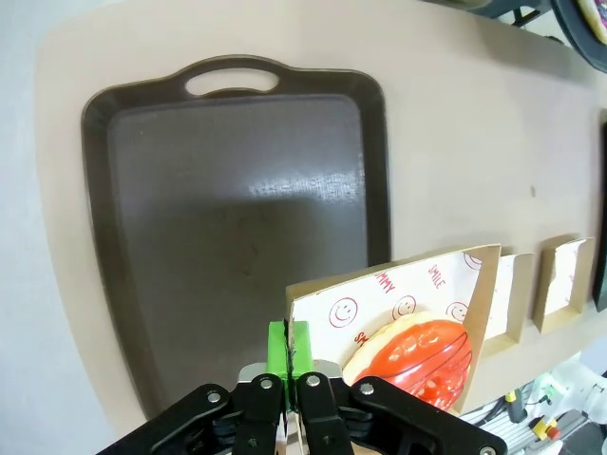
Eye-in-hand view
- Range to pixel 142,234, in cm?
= 31.0
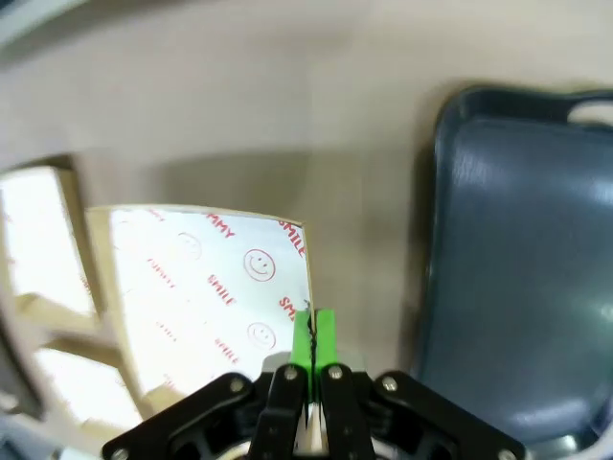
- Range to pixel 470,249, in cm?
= 22.1
